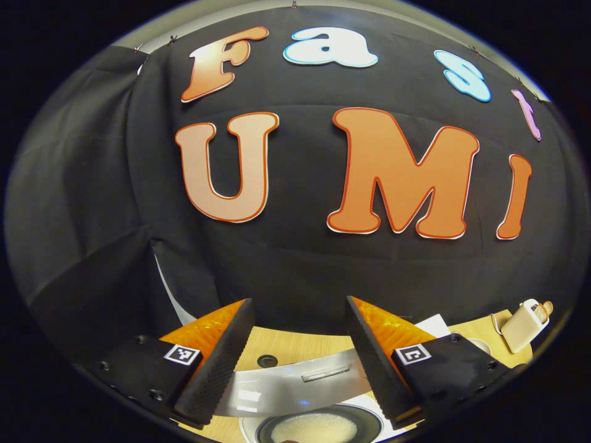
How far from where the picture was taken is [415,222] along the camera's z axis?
39.3 centimetres

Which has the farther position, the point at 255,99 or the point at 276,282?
the point at 276,282

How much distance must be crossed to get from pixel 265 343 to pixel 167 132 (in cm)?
84.1

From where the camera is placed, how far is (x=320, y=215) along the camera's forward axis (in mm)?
441

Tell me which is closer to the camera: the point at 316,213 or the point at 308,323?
the point at 316,213

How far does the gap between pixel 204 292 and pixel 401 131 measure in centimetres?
93.5

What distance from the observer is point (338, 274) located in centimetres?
48.4

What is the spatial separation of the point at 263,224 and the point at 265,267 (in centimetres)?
14.7

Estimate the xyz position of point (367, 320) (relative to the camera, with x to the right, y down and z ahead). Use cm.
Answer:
(4.6, 7.2, 10.5)

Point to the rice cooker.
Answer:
(308, 394)

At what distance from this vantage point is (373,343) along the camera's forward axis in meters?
0.078

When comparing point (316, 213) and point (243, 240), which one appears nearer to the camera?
point (316, 213)

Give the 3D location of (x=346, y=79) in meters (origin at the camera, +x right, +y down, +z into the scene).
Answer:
(0.115, -0.365, 0.320)

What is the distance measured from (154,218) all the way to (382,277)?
0.768m

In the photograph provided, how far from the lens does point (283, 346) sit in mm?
500

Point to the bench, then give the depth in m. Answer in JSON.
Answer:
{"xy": [277, 344], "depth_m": 0.507}

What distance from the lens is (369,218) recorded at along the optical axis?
0.413m

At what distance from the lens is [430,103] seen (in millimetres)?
292

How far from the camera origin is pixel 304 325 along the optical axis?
595 millimetres
